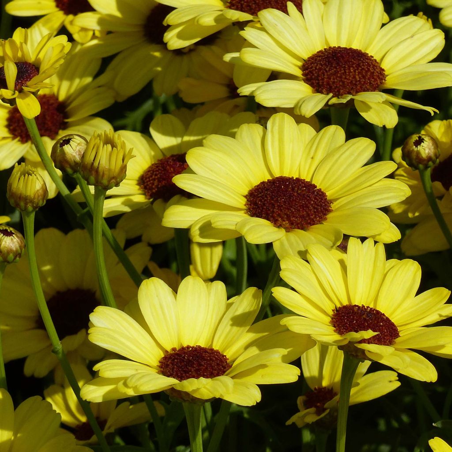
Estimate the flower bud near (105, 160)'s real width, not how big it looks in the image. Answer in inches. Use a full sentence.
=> The width of the flower bud near (105, 160) is 0.4 inches.
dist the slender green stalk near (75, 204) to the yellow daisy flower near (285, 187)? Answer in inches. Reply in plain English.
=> Straight-line distance, the slender green stalk near (75, 204) to the yellow daisy flower near (285, 187): 2.0 inches.
